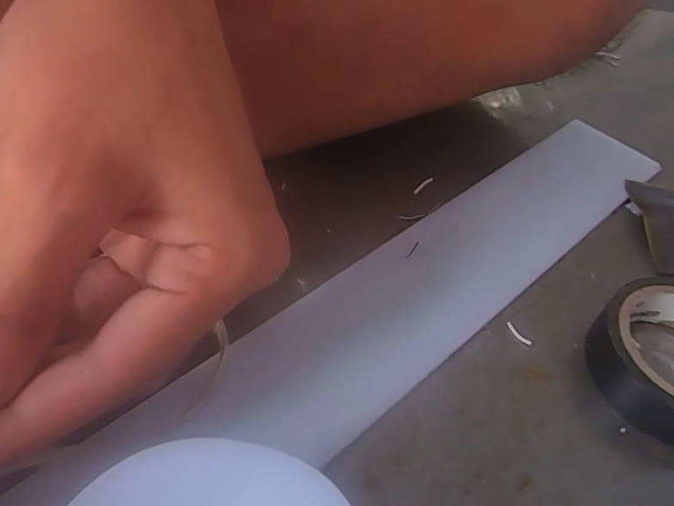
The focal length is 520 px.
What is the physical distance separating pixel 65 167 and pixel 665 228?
222 mm

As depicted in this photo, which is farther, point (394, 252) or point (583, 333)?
point (394, 252)

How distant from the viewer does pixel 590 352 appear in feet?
0.567

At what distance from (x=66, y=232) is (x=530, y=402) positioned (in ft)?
0.458

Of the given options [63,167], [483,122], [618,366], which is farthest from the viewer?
[483,122]

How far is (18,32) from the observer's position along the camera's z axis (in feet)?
0.365

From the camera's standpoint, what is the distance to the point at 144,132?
114 mm

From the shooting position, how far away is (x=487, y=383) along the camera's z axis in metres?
0.168

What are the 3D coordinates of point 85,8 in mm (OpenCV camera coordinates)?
(-52, -50, 111)

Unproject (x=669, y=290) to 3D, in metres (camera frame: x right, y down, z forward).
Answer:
(0.116, 0.013, 0.174)

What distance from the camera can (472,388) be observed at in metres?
0.167

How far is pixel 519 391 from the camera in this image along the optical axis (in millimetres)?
166

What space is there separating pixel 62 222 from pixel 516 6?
0.587 feet

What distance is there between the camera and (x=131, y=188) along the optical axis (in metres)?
0.115

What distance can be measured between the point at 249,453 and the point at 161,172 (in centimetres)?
6.3

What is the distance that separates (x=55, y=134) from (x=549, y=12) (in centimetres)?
18.0

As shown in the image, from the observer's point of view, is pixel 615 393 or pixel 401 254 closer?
pixel 615 393

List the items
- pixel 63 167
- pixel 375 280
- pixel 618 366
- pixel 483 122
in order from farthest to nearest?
1. pixel 483 122
2. pixel 375 280
3. pixel 618 366
4. pixel 63 167

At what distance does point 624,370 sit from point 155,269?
5.53 inches

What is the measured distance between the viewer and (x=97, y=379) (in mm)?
122

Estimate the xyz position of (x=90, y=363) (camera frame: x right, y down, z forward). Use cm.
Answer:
(-5.6, 2.5, 12.3)

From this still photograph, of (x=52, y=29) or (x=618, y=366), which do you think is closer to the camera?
(x=52, y=29)

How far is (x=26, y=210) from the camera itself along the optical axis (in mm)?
108
